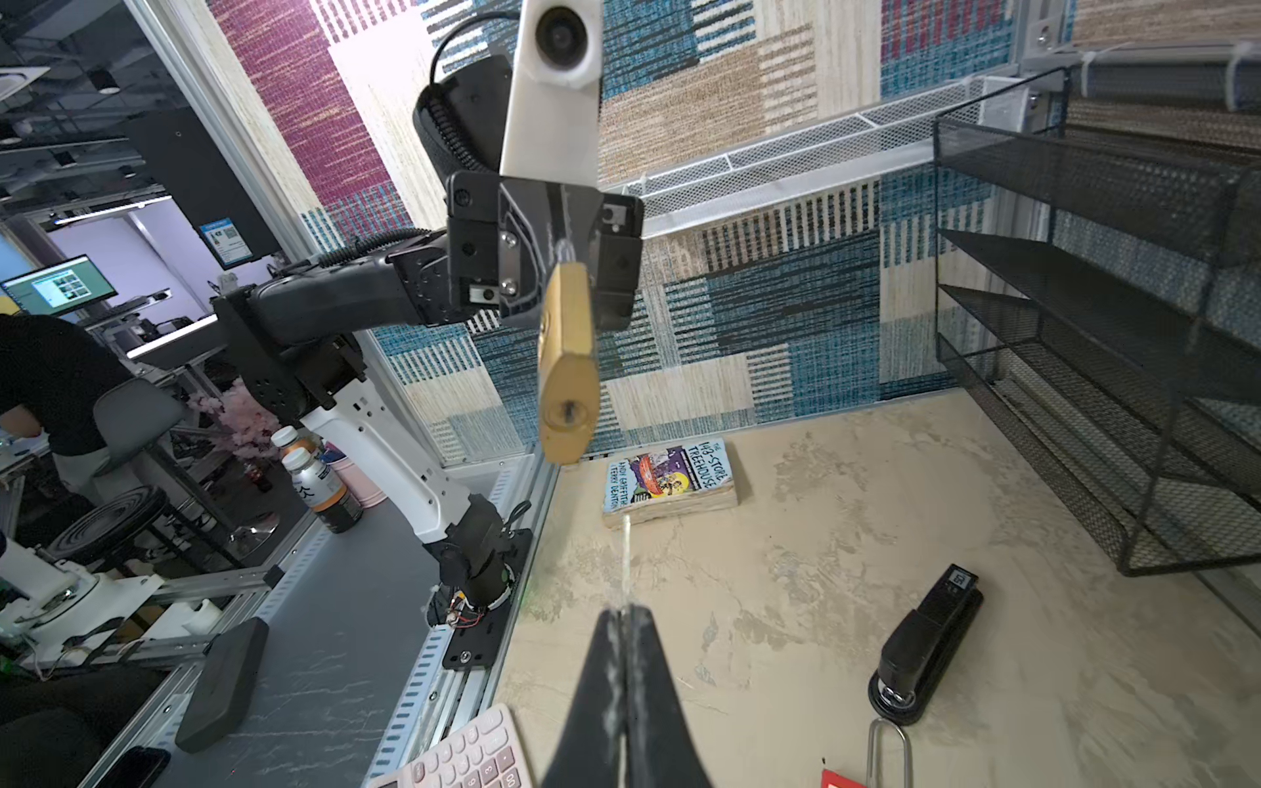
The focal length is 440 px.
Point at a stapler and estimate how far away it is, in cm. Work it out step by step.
Position in the image: (917, 652)
Endpoints: (883, 716), (962, 568)
Size in pixels = sqrt((962 - 883)^2 + (716 - 568)^2) = 168 px
True size: about 15.1 cm
Distance from the camera = focal length * true size / size in pixels = 440 * 15.1 / 168 = 39.5 cm
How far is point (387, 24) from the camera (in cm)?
56.5
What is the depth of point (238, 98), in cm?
62.4
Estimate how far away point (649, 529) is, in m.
0.641
